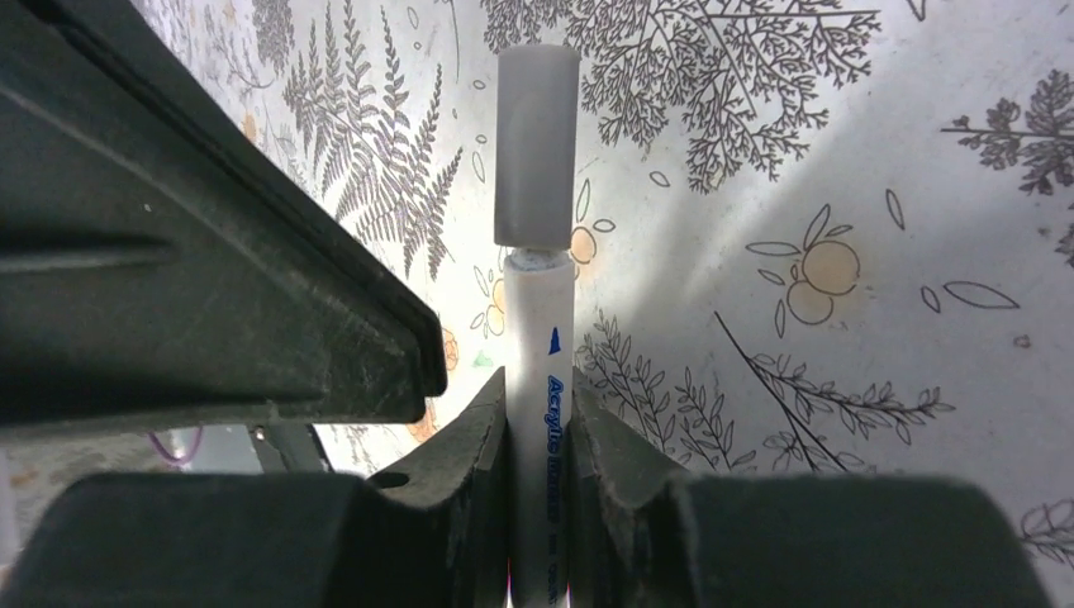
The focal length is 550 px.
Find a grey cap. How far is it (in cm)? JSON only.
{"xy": [538, 66], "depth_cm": 8.1}
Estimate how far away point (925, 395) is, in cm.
9.1
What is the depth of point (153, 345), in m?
0.072
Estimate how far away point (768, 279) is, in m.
0.107
